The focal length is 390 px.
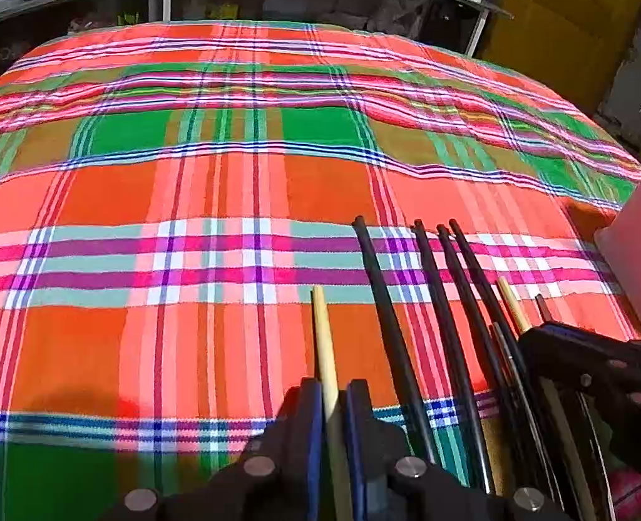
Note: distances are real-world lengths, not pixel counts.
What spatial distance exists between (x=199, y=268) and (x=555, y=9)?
1.711 metres

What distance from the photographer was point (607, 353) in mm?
109

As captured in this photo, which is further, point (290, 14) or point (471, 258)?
point (290, 14)

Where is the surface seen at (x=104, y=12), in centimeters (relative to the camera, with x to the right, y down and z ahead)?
(-61.2, -72.2, 80.1)

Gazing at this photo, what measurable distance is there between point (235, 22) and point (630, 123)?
401.4 centimetres

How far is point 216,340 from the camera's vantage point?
125 mm

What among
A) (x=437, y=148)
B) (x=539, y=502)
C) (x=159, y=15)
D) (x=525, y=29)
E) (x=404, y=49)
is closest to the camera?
(x=539, y=502)

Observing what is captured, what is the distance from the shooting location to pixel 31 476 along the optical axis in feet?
0.265

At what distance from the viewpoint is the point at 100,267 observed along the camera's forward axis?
13.5 centimetres

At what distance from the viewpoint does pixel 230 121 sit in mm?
205

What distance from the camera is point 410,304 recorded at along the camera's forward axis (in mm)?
152

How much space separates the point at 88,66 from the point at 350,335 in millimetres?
323

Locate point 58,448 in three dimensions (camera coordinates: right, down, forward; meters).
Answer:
(-0.083, 0.056, 0.089)

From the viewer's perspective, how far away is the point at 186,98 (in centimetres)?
22.2

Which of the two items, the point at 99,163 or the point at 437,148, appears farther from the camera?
the point at 437,148

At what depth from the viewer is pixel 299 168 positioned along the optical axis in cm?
18.9

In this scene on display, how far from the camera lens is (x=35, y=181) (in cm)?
15.8

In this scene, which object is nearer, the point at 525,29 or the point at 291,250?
the point at 291,250

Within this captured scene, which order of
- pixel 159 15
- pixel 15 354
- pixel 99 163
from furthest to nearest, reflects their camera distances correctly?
pixel 159 15, pixel 99 163, pixel 15 354

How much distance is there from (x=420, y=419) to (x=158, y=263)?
4.42 inches

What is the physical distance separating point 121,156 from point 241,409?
0.143m

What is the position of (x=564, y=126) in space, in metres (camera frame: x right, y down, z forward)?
(0.259, -0.150, 0.335)

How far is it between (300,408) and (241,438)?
0.079ft
